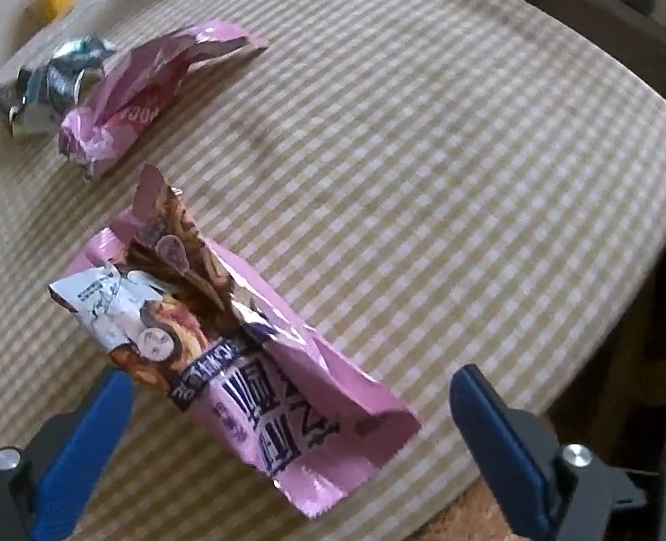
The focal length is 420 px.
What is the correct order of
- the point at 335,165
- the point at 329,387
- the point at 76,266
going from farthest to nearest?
the point at 335,165 > the point at 76,266 > the point at 329,387

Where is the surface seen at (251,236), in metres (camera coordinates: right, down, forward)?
(-0.039, -0.016, 0.196)

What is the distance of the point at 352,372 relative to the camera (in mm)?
136

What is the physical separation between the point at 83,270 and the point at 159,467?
96 mm

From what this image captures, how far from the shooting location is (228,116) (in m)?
0.223

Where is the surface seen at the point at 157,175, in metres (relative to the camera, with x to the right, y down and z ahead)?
(-0.071, -0.039, 0.158)

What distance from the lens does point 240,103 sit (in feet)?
0.737

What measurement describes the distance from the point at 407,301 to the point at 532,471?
108mm

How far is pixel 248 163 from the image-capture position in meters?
0.210

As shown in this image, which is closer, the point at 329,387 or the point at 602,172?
the point at 329,387

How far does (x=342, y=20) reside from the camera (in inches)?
9.32

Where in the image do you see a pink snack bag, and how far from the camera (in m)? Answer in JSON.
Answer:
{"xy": [228, 345], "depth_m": 0.135}

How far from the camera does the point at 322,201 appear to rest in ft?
0.644

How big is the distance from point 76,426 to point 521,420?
0.100m

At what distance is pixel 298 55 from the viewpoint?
23.1cm

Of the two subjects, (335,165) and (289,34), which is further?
(289,34)

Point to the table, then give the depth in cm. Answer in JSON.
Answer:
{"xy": [432, 134], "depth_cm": 19.9}

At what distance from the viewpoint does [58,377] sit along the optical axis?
7.34 inches

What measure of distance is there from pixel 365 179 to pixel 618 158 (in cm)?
13.8
